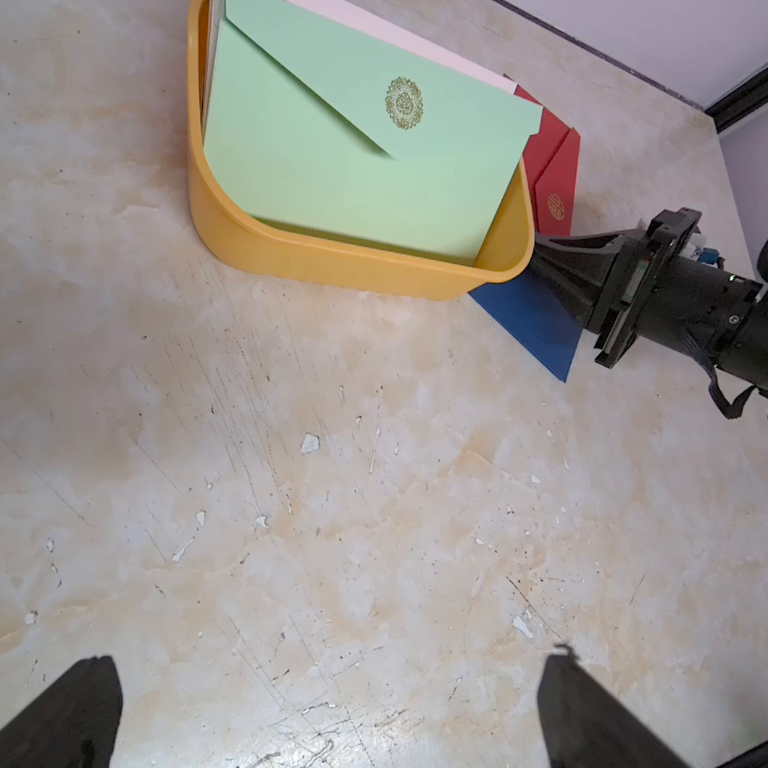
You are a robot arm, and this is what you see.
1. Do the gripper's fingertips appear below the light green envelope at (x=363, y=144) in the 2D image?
Yes.
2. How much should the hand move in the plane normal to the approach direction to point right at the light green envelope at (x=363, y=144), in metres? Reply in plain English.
Aligning the claw with the light green envelope at (x=363, y=144) in the tool frame takes 0.029 m to the right and 0.090 m up.
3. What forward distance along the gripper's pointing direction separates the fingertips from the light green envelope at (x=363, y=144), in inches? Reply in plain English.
To be level with the light green envelope at (x=363, y=144), the gripper must still advance 11.0 in.
